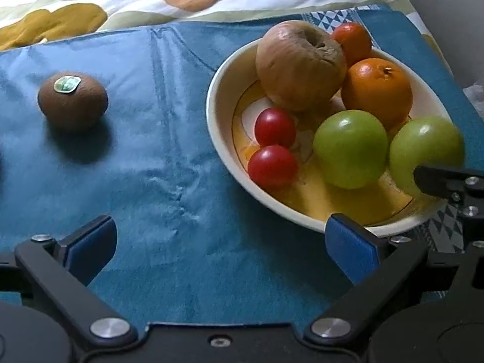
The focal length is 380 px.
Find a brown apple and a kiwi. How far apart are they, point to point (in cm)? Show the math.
Brown apple: at (300, 66), depth ≈ 26.2 cm
Kiwi: at (72, 100), depth ≈ 26.9 cm
Offset across the image ≈ 17.2 cm
Depth offset = 26.9 - 26.2 = 0.7 cm
Distance = √(offset across the image² + depth offset²) = √(17.2² + 0.7²) = 17.2 cm
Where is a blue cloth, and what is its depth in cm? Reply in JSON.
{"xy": [147, 159], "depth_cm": 27.7}
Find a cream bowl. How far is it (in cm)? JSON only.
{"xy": [222, 89], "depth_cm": 28.8}
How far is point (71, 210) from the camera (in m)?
0.25
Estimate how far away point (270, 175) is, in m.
0.24
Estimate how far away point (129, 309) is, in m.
0.20
